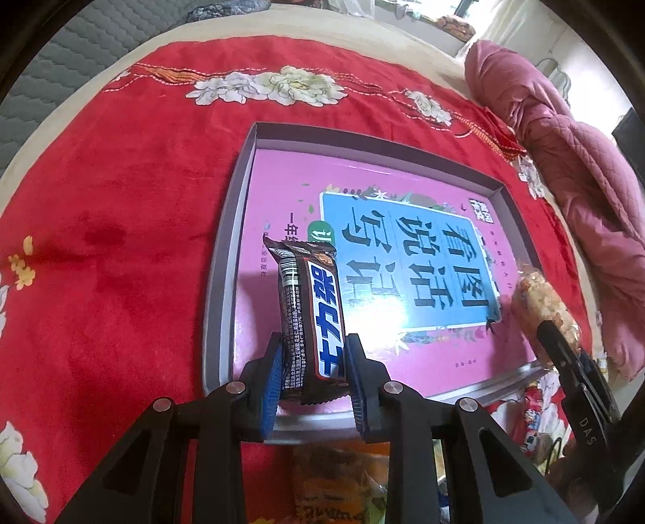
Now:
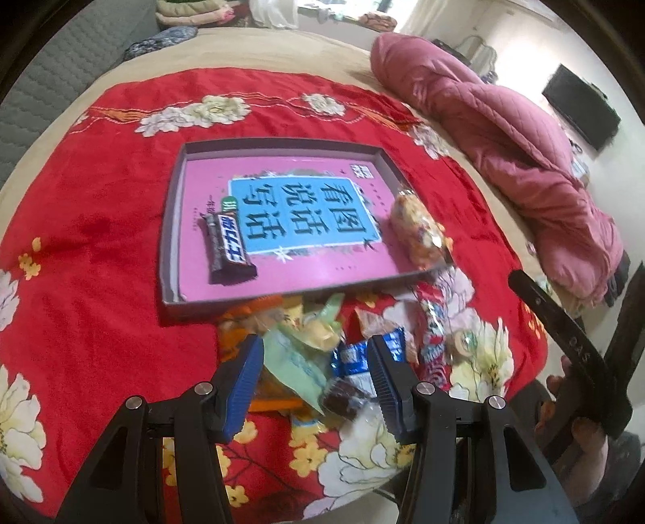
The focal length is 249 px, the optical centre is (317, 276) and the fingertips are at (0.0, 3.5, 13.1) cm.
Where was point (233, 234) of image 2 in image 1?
[330, 299]
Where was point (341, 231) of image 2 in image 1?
[465, 304]
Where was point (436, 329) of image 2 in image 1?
[530, 443]
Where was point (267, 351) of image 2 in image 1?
out of view
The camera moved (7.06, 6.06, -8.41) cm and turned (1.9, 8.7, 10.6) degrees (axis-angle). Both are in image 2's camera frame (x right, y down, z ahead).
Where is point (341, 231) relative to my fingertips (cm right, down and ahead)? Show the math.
Match in image 1: (465, 304)
Lens distortion: too large to triangulate
Depth by eye ≈ 28.1 cm
Right of the camera = (x - centre x) * depth / focal length = (341 - 317) * 28.1 / 249 = 2.7 cm
Down from the camera = (y - centre y) * depth / focal length = (231 - 276) * 28.1 / 249 = -5.1 cm
From the fingertips = (right, down, depth) - fingertips = (2.7, -5.1, 28.1) - (0.0, 3.5, 13.1) = (2.7, -8.6, 15.0) cm
Would closing now pinch that exact spot? no
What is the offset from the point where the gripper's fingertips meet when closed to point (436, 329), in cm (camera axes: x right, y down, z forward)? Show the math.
Match in image 1: (530, 443)
Lens distortion: too large to triangulate
Depth by eye ≈ 22.0 cm
Right of the camera ≈ 11.6 cm
Down from the camera ≈ 5.2 cm
From the fingertips = (right, down, depth) - fingertips = (11.6, 5.2, 22.0) - (0.0, 3.5, 13.1) = (11.6, 1.7, 8.9) cm
Would closing now pinch that exact spot? no
